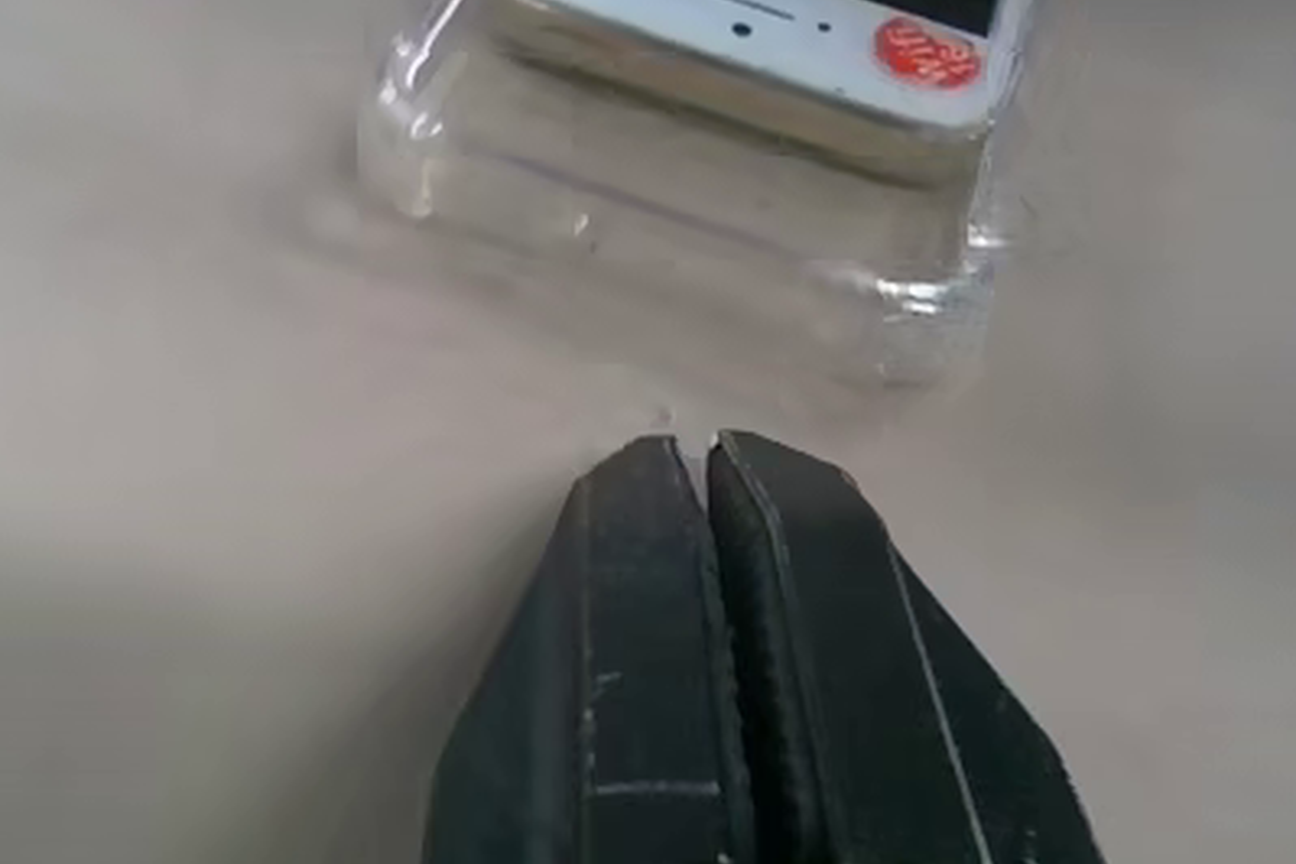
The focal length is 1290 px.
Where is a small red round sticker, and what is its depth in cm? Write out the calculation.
Position in the image: (937, 60)
Opposite edges: (874, 35), (973, 78)
Size in pixels = √((973 - 874)² + (78 - 35)²) = 108 px
Real size ≈ 1.0 cm
Distance from the camera = focal length · real size / size in pixels = 1290 · 1.0 / 108 = 11.9 cm
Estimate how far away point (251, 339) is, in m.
0.109
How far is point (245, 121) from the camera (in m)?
0.122
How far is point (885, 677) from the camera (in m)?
0.066
